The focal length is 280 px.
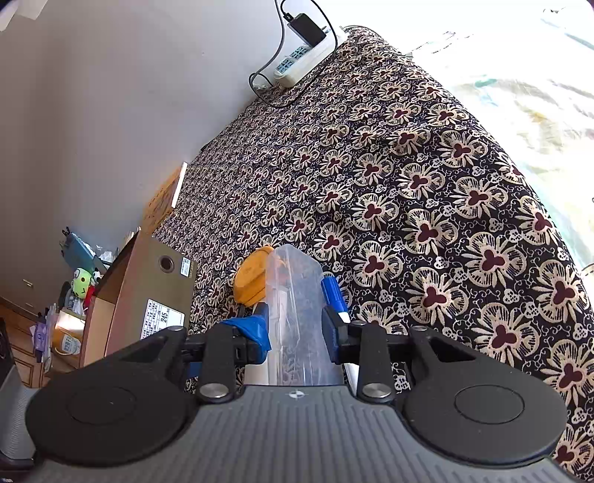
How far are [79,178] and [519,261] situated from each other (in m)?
1.07

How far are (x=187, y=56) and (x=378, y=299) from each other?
0.64 meters

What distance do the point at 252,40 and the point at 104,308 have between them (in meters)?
0.69

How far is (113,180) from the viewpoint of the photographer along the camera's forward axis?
73.5 centimetres

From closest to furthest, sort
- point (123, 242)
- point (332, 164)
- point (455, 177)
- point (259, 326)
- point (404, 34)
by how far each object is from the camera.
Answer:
point (259, 326), point (455, 177), point (332, 164), point (404, 34), point (123, 242)

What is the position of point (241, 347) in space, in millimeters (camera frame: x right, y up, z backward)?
(-21, -38, -94)

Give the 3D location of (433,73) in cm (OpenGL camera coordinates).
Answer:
(25.0, 31.4, -39.6)

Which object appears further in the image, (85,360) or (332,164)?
(85,360)

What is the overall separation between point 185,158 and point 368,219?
660 millimetres

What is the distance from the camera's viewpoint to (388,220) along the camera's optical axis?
21.7 cm

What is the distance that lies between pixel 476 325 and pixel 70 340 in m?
1.27

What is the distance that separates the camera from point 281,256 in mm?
210

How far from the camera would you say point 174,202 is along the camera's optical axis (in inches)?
25.26

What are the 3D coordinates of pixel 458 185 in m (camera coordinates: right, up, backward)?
(0.125, 0.045, -0.187)

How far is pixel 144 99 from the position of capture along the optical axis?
1.822 feet

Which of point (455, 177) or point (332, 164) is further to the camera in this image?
point (332, 164)

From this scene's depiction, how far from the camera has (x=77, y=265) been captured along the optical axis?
951 millimetres

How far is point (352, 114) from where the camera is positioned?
0.32m

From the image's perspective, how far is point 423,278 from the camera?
0.18 meters

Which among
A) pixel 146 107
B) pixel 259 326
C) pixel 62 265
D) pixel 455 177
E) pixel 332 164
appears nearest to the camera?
pixel 259 326

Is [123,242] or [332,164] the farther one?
[123,242]

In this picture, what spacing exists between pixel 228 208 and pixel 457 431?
0.43 metres

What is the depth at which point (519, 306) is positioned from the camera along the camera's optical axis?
0.411 ft
